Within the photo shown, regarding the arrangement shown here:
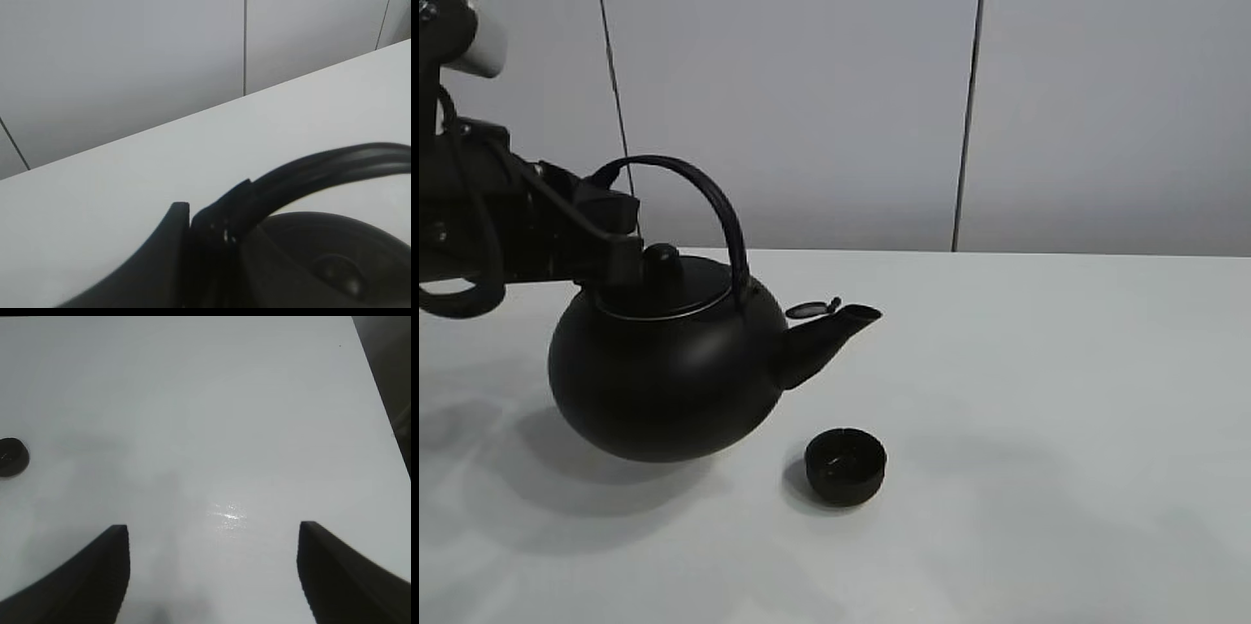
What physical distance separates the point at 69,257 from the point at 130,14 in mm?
317

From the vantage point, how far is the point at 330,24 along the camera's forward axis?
0.684m

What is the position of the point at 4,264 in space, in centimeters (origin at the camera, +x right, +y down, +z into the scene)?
(-20.1, 10.6, 38.6)

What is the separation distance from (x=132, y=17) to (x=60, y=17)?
0.090 metres

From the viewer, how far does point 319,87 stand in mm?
577

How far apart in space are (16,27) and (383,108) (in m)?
0.474

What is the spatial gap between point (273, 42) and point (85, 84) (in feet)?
1.029

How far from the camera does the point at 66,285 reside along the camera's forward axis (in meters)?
0.364

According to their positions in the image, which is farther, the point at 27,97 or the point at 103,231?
the point at 27,97

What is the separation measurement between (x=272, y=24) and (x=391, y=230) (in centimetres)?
38.8

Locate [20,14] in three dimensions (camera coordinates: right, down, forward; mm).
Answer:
(-220, -166, 458)

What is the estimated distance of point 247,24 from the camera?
61.2 centimetres

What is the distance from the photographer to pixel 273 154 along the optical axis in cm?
47.5

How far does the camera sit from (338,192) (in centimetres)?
42.3

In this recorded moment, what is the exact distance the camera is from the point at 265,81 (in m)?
0.702

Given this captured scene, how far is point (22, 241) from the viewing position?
40.6cm

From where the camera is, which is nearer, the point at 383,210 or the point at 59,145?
the point at 383,210

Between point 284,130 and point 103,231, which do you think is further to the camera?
point 284,130

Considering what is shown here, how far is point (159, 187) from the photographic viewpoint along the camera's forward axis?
17.70 inches

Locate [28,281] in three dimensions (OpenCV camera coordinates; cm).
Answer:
(-16.9, 11.8, 37.0)

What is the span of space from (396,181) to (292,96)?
19.8cm

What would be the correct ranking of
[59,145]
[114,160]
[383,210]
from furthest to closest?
[59,145], [114,160], [383,210]

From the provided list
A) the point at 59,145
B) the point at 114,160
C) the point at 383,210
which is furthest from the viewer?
the point at 59,145
